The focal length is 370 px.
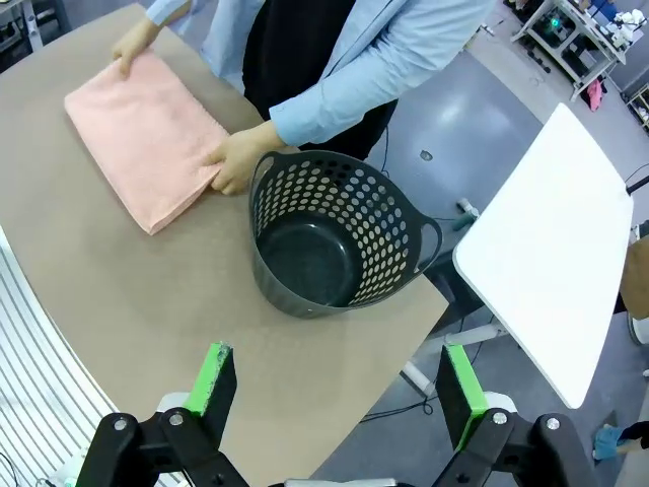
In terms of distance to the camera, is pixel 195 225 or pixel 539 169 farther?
pixel 539 169

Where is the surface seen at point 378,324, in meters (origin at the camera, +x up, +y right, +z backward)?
(-0.139, 0.100, -0.679)

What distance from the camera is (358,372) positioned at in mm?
633

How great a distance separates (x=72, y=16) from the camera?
172.6 cm

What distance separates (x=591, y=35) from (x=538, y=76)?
0.869m

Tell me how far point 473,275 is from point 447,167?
4.810ft

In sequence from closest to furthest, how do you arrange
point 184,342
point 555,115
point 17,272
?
1. point 184,342
2. point 17,272
3. point 555,115

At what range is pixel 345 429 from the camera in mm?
588

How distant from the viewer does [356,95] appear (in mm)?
552

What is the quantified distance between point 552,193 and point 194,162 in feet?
3.446

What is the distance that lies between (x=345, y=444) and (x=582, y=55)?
5.045m

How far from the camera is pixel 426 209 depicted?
1.933m

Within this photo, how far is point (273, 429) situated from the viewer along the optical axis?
0.555 m

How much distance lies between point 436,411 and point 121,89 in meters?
1.756

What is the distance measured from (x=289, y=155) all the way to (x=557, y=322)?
0.821 metres

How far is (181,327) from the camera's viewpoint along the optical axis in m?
0.573

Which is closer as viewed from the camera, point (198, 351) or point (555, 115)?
point (198, 351)

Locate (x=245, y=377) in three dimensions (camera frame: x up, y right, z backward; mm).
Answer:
(-212, -132, -574)

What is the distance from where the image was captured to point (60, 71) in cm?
66.6

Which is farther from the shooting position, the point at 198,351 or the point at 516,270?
the point at 516,270

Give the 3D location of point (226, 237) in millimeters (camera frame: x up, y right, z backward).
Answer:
(22, -181, -654)

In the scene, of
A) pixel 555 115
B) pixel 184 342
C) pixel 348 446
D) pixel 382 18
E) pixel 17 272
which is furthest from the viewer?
pixel 348 446

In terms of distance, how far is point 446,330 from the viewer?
1.636m
